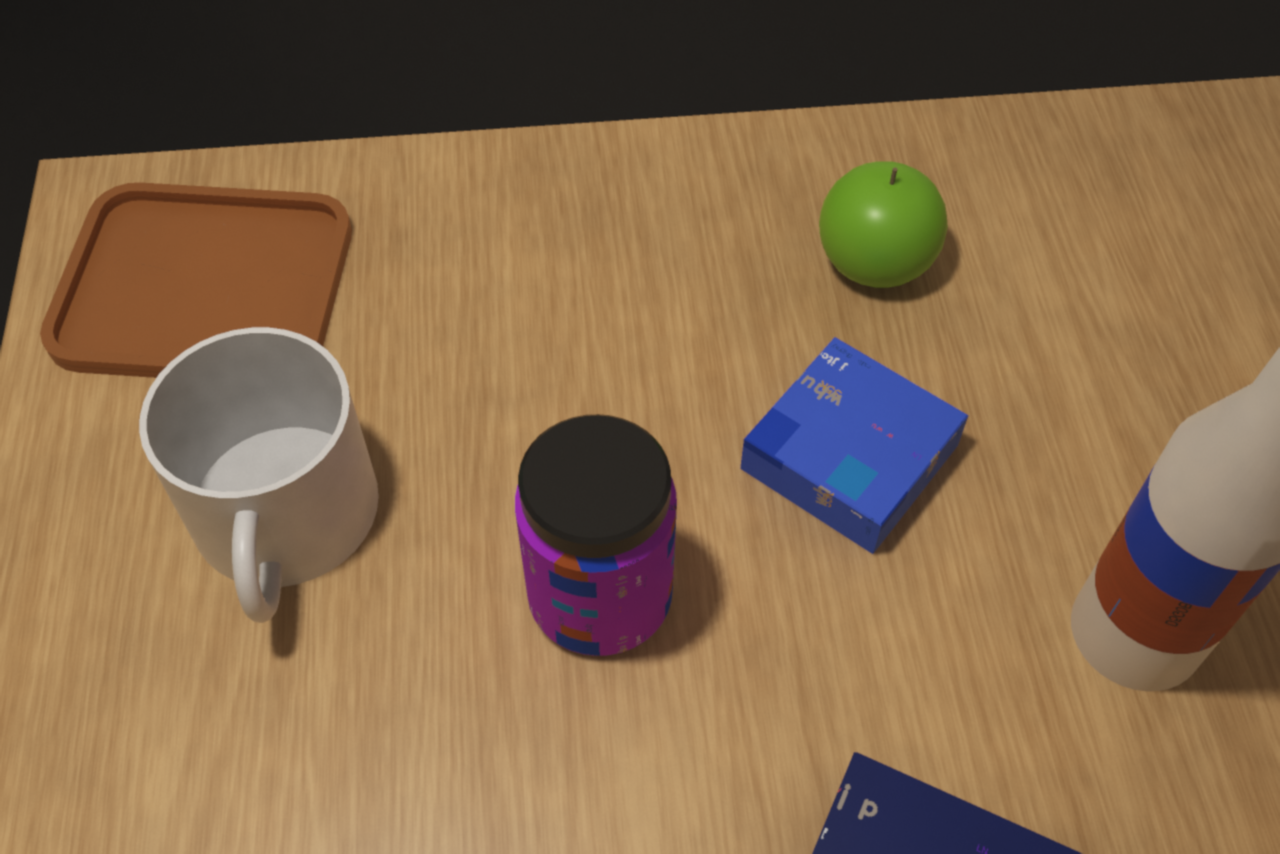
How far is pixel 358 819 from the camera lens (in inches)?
22.68

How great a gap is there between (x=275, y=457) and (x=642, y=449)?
0.710ft

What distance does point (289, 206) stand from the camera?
765 millimetres

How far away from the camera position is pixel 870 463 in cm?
64.3

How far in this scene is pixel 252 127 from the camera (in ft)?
6.667

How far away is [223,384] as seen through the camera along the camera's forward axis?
0.640m

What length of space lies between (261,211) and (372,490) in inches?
8.24

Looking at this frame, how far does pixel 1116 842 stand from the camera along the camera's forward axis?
572mm

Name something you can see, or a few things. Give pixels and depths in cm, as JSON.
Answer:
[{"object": "tray", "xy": [192, 273], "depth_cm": 74.0}, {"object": "jar", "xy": [597, 533], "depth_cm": 53.3}]

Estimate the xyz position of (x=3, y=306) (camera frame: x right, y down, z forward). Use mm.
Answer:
(-861, -163, 1840)

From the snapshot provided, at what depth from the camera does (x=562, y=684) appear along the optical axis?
0.611 metres

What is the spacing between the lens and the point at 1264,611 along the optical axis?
63.2cm

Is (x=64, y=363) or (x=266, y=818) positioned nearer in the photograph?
(x=266, y=818)

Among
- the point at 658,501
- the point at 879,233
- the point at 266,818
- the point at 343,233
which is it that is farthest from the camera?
the point at 343,233

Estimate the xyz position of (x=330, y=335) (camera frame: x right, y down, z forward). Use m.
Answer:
(-0.164, -0.048, 0.721)

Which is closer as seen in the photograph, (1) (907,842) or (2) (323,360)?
(1) (907,842)

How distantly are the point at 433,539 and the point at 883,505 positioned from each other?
0.214 meters

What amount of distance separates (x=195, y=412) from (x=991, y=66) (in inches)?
68.74
